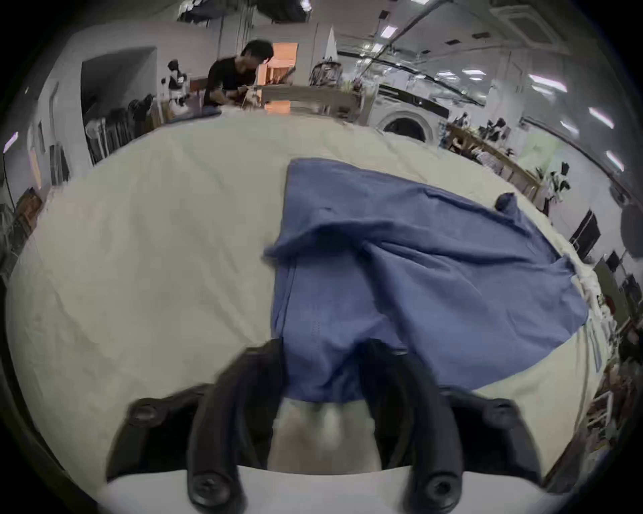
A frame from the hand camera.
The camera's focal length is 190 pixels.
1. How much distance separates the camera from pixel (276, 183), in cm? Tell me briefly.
In camera coordinates, pixel (276, 183) has a depth of 21.3 cm.
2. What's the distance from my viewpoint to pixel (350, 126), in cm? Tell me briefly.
The z-distance from the camera to pixel (350, 126) is 59.4 cm.
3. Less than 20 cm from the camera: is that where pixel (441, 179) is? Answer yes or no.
no
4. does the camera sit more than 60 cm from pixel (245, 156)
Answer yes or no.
no
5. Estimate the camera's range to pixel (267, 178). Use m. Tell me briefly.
Looking through the camera, pixel (267, 178) is about 0.218 m away.
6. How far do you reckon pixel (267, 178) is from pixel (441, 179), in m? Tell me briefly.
The estimated distance from pixel (441, 179) to pixel (267, 178) is 0.358 m.
